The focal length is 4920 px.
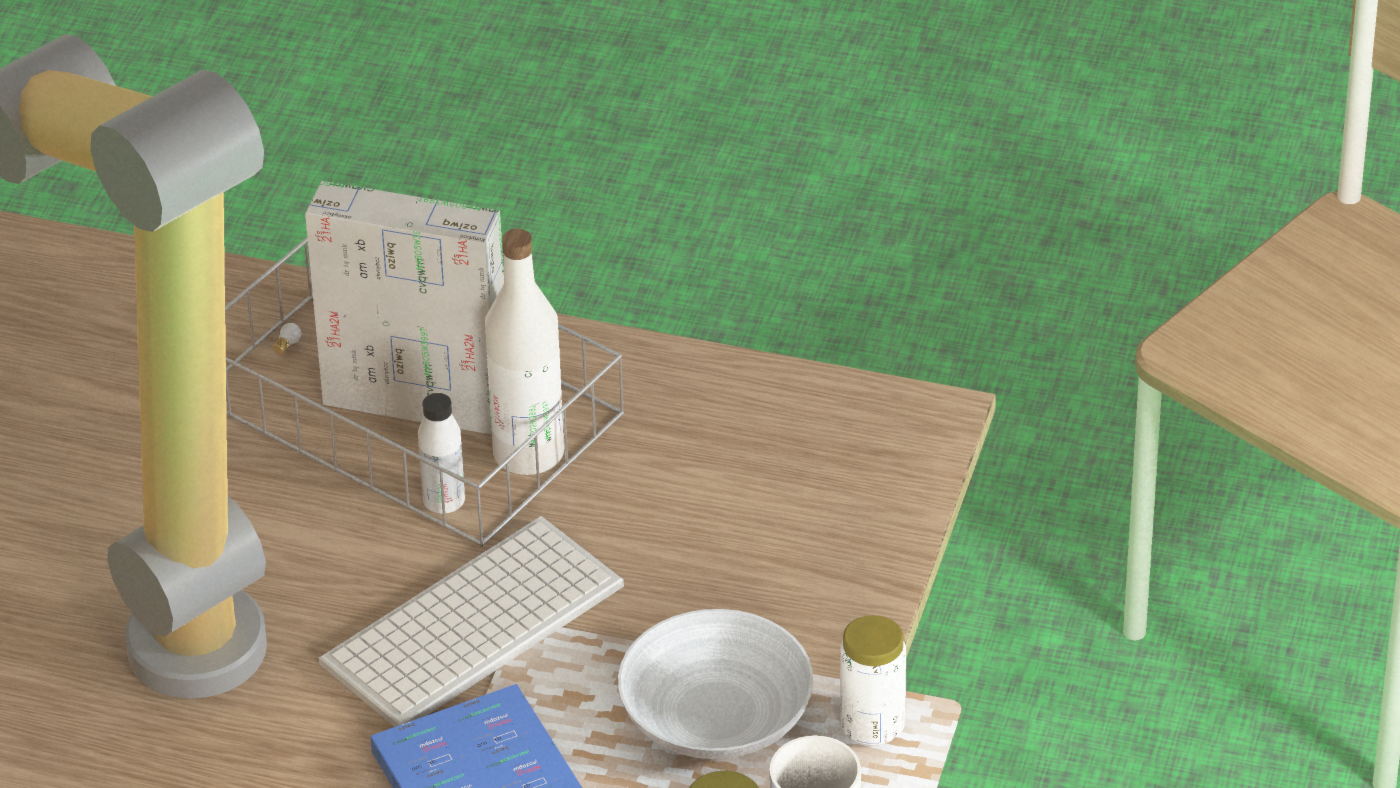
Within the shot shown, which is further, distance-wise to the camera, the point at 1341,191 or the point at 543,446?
the point at 1341,191

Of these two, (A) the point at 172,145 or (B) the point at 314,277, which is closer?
(A) the point at 172,145

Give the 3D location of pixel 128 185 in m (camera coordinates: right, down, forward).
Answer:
(-0.522, -0.190, 4.493)

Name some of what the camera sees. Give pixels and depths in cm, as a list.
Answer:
- bottle (441, 452): 512.5 cm
- bowl (715, 683): 499.0 cm

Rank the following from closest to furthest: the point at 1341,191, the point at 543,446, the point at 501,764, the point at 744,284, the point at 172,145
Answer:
the point at 172,145 < the point at 501,764 < the point at 543,446 < the point at 1341,191 < the point at 744,284

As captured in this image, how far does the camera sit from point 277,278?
5360 mm

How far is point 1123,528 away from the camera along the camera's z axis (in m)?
6.18

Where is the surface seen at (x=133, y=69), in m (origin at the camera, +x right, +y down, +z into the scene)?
(-0.792, -0.454, 6.874)

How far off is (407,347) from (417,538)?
0.21m

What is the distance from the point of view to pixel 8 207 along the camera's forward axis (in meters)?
6.66

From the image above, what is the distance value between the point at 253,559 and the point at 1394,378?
4.835 feet

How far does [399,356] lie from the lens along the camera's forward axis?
5229 mm

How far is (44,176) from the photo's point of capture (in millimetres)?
6708

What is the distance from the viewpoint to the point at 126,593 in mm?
4960

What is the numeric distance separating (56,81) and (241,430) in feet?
2.07

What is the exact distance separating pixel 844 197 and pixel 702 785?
204.9 centimetres

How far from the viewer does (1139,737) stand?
5915 mm

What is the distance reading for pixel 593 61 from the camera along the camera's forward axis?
6870 millimetres
